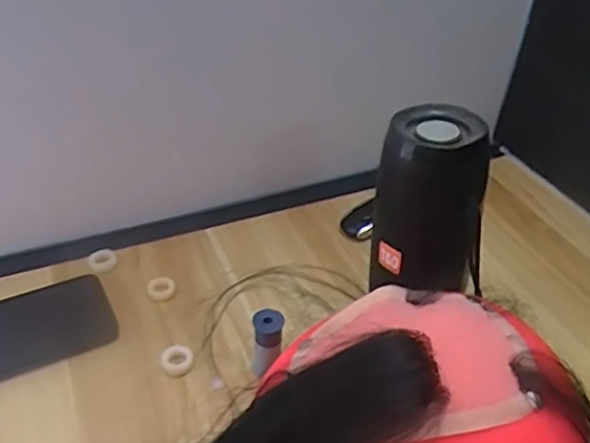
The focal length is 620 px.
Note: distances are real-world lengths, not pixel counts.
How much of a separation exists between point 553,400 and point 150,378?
0.275 m

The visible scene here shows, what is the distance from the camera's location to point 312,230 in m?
0.584

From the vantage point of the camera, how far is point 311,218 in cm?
59.8

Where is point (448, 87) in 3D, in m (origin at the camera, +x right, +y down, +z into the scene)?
(0.154, -0.135, 0.628)

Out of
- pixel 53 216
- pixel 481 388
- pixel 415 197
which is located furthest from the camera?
pixel 53 216

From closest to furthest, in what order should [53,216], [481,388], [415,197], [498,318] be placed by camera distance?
[481,388]
[498,318]
[415,197]
[53,216]

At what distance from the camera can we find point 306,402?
0.312m

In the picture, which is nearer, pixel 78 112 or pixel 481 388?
pixel 481 388

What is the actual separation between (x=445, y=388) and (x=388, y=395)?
0.091 feet

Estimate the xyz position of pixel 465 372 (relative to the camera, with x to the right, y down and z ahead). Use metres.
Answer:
(0.085, 0.075, 0.309)

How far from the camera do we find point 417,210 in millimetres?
396

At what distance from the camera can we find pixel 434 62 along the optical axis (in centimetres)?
59.5

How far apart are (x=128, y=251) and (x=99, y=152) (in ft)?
0.501

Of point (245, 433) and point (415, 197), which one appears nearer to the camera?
point (245, 433)

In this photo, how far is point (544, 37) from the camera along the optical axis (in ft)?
2.063

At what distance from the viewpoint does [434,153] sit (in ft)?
1.249

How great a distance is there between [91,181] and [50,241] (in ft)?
0.444

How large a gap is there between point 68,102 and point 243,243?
0.848ft

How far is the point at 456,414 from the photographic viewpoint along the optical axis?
29.6cm

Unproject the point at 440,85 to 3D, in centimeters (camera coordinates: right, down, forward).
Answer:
(14.5, -13.5, 62.0)

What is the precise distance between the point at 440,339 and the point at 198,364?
8.14 inches

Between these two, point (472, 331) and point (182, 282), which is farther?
point (182, 282)

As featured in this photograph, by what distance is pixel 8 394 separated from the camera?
44.5 cm
